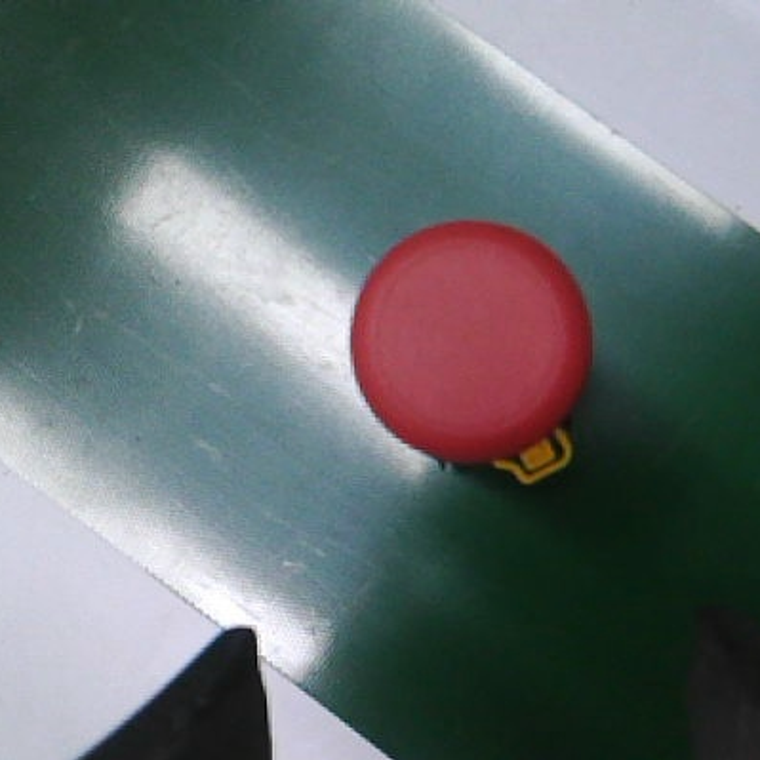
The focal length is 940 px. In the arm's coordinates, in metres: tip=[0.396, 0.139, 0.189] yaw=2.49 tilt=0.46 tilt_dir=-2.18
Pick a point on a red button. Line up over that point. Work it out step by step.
Red button: pixel (471, 332)
Where the gripper would land: (498, 617)
Offset right in the picture: about -0.001 m
Offset up in the picture: about 0.038 m
Picture right, in the arm's axes = (cos(yaw), sin(yaw)) = (cos(2.49), sin(2.49)) = (-0.795, 0.606)
Picture up, in the arm's axes = (-sin(yaw), cos(yaw)) = (-0.606, -0.795)
Move = offset right * picture right + offset up * picture up = -0.001 * (-0.795, 0.606) + 0.038 * (-0.606, -0.795) = (-0.022, -0.031) m
Target = tip + move = (0.396, 0.139) + (-0.022, -0.031) = (0.374, 0.108) m
Distance to move = sqrt((-0.022)^2 + (-0.031)^2) = 0.038 m
Lined up already (within 0.02 m)? 0.038 >= 0.02, so no
